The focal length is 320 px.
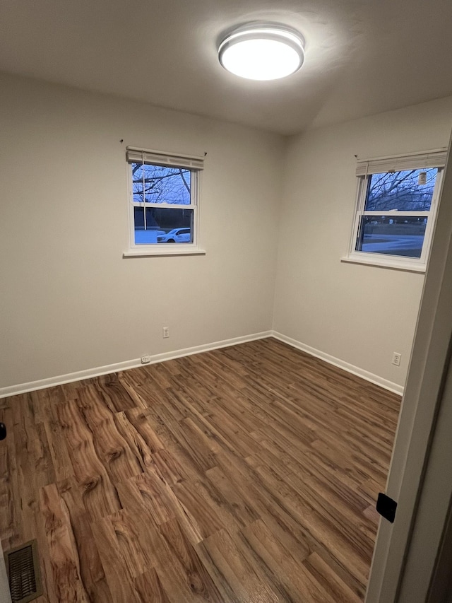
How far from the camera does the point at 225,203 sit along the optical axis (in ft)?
11.8

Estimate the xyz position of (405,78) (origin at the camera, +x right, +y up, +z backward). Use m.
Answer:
(1.22, 1.52, -2.20)

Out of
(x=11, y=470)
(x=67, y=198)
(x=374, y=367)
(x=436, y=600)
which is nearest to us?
(x=436, y=600)

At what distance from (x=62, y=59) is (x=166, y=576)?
298 centimetres

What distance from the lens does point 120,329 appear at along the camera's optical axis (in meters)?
3.25

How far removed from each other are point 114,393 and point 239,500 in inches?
60.3

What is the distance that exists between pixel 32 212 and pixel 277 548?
2.84 m

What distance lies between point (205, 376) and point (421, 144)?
2.81 metres

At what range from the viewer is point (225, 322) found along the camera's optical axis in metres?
3.99

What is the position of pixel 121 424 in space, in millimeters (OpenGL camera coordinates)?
(-794, -937, -2457)

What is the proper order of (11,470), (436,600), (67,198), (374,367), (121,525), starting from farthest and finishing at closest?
(374,367)
(67,198)
(11,470)
(121,525)
(436,600)

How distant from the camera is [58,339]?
294cm

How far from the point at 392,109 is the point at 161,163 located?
2.12 metres

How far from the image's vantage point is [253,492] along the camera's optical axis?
1.89 metres

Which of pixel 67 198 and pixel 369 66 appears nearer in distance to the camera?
pixel 369 66

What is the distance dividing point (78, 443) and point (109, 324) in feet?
3.98

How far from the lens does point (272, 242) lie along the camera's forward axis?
4102 millimetres

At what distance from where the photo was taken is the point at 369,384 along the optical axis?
321cm

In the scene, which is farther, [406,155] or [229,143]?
[229,143]

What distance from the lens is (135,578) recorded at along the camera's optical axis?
142 centimetres

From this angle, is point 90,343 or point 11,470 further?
point 90,343

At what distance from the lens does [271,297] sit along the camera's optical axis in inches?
170

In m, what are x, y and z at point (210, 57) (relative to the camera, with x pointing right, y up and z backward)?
(-0.09, 1.52, -2.01)
